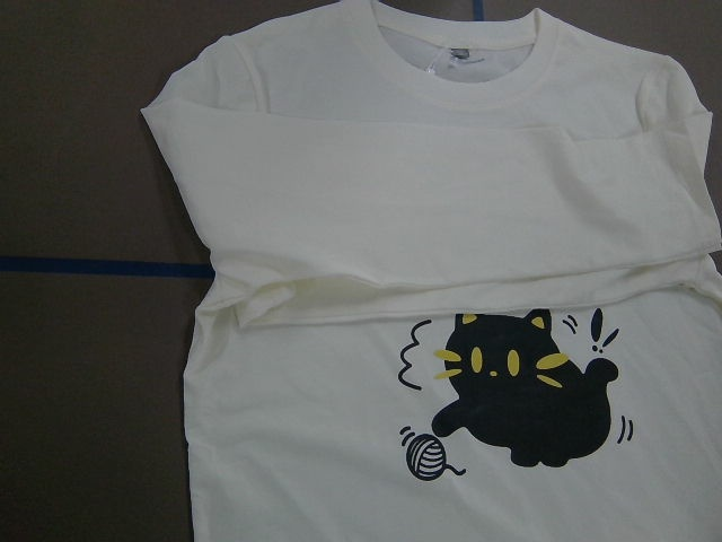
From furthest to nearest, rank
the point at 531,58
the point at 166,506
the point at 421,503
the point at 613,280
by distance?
the point at 531,58 → the point at 613,280 → the point at 421,503 → the point at 166,506

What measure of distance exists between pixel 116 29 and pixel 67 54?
0.04m

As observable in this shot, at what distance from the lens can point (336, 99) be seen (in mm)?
424

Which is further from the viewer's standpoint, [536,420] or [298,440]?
[536,420]

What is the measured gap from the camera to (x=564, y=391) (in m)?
0.41

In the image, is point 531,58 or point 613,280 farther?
point 531,58

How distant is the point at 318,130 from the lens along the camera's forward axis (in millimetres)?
414

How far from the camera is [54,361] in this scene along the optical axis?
335 mm

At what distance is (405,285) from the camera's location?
394 mm

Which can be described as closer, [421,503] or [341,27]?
[421,503]

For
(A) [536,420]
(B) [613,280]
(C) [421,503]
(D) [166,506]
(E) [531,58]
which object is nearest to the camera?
(D) [166,506]

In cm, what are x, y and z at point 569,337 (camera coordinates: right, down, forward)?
(16.6, 5.0, 41.9)

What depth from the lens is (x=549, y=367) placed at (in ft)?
1.35

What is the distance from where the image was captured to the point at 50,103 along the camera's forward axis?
1.217ft

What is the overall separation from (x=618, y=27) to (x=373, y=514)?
0.50 m

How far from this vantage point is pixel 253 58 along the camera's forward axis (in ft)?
1.36

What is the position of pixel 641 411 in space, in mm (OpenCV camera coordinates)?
(225, 111, 422)

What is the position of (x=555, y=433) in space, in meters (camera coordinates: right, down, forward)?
(0.148, 0.121, 0.400)

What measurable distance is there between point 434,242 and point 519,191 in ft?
0.30

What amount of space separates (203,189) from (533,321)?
0.27 meters

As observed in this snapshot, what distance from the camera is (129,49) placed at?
1.294 ft

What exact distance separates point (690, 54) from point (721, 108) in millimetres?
64

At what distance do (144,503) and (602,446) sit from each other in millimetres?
333
